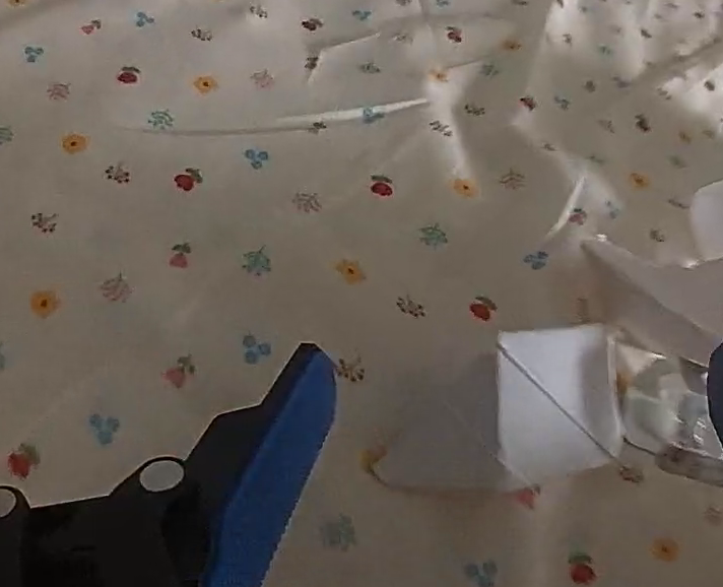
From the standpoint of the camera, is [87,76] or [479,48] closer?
[87,76]

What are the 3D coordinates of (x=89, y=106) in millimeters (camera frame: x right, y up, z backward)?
(-86, 52, -174)

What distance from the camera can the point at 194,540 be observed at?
79 millimetres

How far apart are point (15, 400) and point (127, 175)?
0.229ft

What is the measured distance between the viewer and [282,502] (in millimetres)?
97

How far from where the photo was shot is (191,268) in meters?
0.157

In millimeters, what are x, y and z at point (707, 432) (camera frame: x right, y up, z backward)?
(81, -37, -133)

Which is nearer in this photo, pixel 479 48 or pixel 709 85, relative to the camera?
pixel 479 48

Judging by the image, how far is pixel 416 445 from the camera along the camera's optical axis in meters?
0.143

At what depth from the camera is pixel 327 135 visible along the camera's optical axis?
188mm

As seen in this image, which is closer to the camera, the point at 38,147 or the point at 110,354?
the point at 110,354

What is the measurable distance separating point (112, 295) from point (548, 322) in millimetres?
117

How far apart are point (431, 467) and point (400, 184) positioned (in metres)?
0.085

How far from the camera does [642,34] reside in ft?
0.903

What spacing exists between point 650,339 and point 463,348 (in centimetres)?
5.1

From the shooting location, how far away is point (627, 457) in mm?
155

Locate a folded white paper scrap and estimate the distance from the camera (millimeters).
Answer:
[553,417], 134 millimeters

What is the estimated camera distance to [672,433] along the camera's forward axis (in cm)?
13.6
